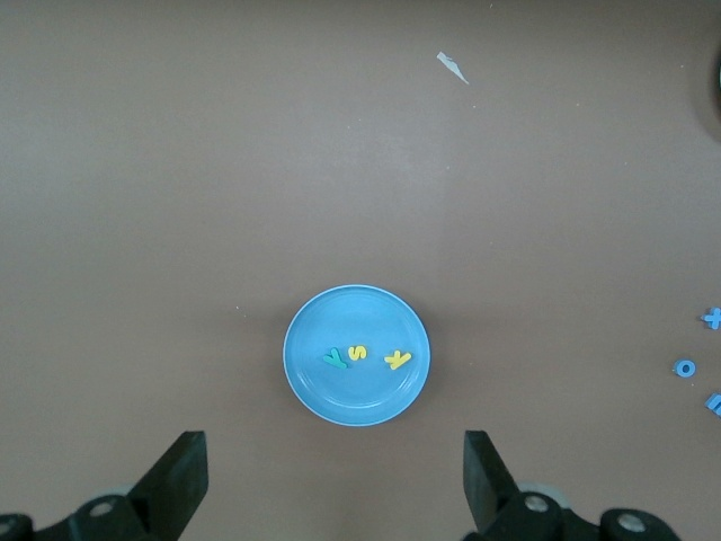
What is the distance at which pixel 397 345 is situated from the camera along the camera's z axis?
1.983 ft

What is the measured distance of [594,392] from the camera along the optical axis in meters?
0.612

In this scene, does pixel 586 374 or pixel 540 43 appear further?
pixel 586 374

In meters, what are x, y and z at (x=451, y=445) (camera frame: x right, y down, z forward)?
(0.125, 0.245, 0.626)

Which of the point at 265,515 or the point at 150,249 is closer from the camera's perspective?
the point at 150,249

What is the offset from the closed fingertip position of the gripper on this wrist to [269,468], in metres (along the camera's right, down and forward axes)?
(-0.128, 0.220, 0.472)

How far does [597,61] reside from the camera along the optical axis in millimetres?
558

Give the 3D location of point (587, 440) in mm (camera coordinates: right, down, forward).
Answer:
(320, 236, 620)

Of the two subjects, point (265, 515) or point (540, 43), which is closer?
point (540, 43)

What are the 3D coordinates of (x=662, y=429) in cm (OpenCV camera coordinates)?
(42.6, 22.0, 61.6)

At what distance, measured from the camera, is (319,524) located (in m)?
0.646

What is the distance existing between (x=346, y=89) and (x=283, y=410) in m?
0.450

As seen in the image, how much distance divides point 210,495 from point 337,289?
370 mm

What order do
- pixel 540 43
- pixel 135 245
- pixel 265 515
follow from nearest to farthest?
pixel 540 43
pixel 135 245
pixel 265 515

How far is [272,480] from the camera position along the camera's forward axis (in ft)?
2.096

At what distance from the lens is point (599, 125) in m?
0.567

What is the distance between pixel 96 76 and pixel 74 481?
58.2cm

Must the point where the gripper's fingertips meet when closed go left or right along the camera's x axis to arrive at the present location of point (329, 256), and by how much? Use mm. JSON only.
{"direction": "left", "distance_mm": 37}

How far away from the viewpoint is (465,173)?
0.579m

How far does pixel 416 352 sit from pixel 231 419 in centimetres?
28.4

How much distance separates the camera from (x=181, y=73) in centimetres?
57.1

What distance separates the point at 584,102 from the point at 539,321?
11.64 inches

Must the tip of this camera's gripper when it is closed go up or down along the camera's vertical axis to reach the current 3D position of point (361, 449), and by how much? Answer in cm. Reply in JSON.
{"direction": "down", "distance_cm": 18.9}

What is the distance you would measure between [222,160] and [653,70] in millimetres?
574

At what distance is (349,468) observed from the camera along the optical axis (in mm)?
634

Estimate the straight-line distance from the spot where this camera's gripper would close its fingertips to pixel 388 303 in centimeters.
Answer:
43.2

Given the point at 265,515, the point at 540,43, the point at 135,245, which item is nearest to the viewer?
the point at 540,43
